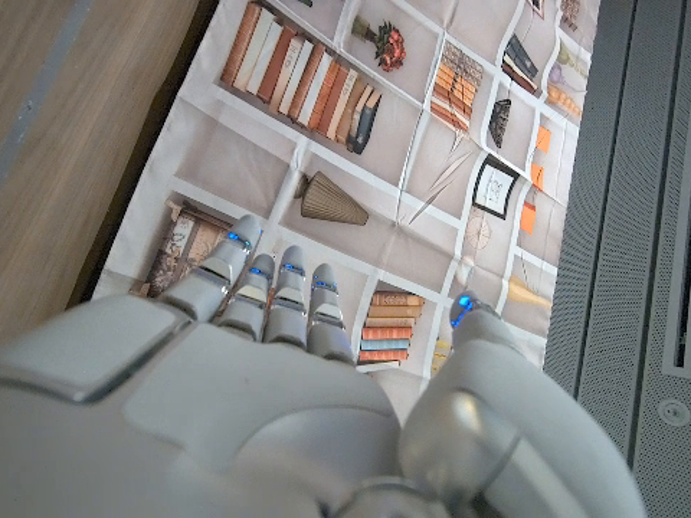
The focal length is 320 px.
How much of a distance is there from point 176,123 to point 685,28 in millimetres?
1974

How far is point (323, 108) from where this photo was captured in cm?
55.9

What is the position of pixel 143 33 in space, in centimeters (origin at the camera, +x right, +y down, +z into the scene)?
(-23.0, -23.6, 37.0)

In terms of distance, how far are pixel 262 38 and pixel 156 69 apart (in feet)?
0.578

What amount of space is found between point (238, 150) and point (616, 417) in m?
1.436

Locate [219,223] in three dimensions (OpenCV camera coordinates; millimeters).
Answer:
(-194, -50, 493)

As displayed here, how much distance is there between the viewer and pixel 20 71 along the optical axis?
0.228 metres

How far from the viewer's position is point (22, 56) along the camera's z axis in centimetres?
22.5

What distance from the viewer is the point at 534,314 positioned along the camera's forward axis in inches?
28.02

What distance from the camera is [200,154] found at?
0.478m

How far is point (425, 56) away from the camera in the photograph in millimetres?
654

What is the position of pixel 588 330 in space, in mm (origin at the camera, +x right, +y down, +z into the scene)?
(978, 266, 1274)

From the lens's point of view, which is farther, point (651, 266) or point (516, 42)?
point (651, 266)

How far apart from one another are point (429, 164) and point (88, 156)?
53.3 centimetres

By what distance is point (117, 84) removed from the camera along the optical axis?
35.4 centimetres

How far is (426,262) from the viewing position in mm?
622

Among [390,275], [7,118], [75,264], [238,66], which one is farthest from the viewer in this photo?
[390,275]

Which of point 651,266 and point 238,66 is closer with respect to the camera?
point 238,66

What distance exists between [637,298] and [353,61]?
4.264 ft

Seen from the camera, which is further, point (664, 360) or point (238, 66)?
point (664, 360)

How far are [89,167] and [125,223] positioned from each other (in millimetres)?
95

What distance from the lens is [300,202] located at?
1.766ft

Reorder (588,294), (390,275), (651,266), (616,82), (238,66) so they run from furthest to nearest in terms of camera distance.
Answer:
(616,82) → (588,294) → (651,266) → (390,275) → (238,66)
